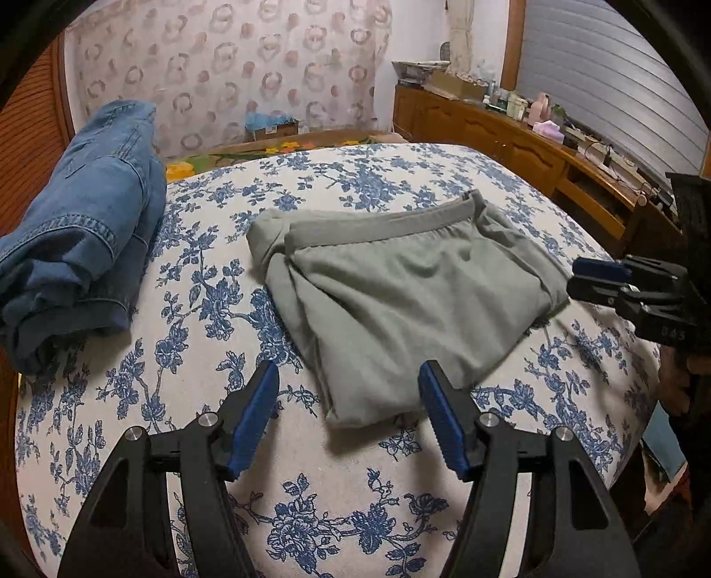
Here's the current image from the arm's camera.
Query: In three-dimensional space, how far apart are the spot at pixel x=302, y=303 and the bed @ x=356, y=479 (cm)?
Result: About 9.4 cm
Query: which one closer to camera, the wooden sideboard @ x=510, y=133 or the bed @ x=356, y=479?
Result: The bed
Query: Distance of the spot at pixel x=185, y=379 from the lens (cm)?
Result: About 13.3 cm
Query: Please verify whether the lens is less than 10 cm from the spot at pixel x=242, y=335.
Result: No
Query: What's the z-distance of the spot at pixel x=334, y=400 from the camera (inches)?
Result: About 4.4 in
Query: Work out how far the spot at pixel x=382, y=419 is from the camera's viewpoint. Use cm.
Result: About 11.5 cm
